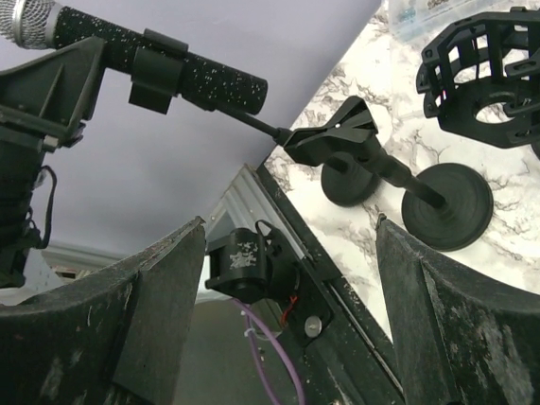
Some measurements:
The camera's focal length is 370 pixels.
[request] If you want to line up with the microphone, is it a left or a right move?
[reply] left
